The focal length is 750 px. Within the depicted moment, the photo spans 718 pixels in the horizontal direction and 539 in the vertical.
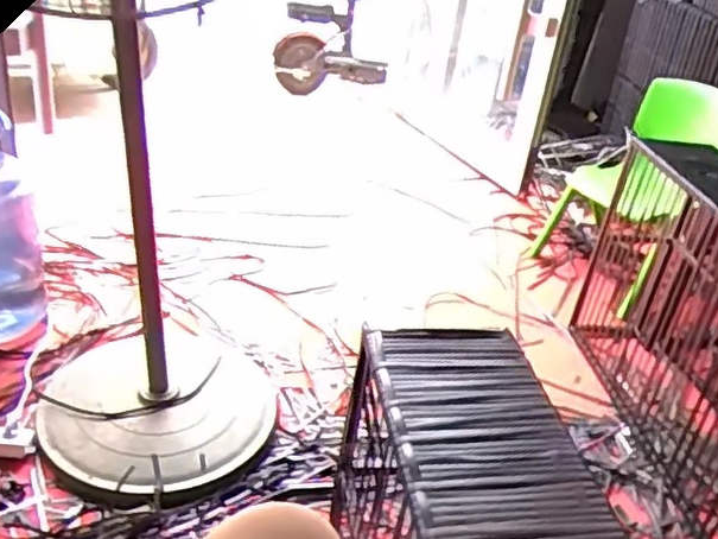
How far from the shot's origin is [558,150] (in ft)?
9.350

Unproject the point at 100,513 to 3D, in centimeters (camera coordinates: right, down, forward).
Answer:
(-43.4, 40.9, 123.5)

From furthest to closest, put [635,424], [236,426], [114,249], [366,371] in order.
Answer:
[114,249]
[635,424]
[236,426]
[366,371]

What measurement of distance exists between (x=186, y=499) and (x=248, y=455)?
0.149 metres

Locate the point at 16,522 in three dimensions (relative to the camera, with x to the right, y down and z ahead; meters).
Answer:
(-0.566, 0.418, 1.210)

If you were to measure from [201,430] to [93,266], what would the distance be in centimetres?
79.5

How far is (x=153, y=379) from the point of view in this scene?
4.504ft

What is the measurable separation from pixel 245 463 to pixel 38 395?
0.462m

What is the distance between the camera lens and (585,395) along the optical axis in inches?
66.73

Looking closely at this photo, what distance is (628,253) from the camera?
6.243 feet

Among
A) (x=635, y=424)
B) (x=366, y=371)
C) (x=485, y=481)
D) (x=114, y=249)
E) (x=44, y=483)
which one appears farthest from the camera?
(x=114, y=249)

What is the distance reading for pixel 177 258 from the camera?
2.040 m

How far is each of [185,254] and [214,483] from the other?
87.1cm

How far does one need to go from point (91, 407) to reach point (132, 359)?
169 mm

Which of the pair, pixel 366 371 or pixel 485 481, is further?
pixel 366 371

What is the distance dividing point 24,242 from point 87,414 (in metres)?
0.604

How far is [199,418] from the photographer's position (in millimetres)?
1418

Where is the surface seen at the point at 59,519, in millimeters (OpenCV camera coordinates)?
(-498, 416, 1225)

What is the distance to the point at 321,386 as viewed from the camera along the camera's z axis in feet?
5.327

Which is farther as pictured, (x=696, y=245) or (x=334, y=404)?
(x=696, y=245)

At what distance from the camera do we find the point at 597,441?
5.082 feet

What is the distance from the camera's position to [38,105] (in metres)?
1.614
